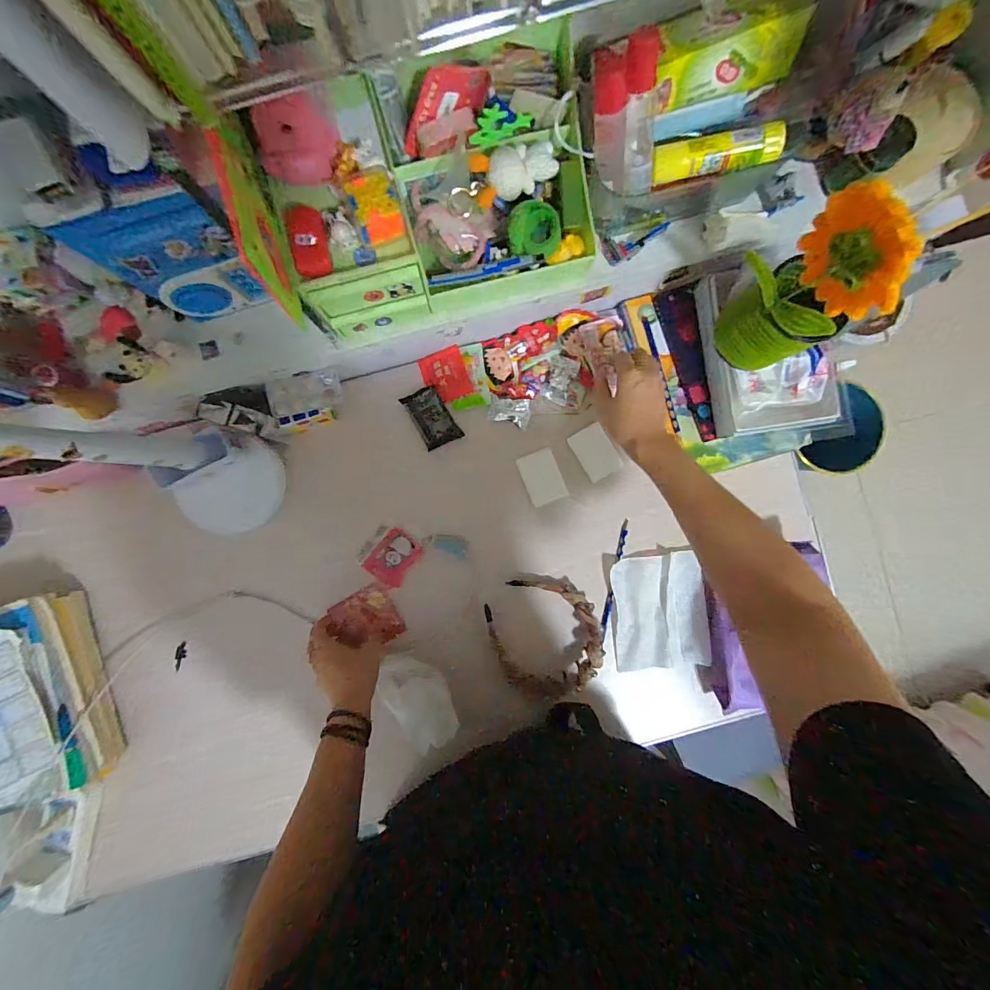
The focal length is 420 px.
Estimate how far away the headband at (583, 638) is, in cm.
56.7
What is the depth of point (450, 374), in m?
0.58
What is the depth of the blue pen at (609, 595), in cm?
58.5
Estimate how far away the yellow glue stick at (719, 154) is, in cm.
39.9
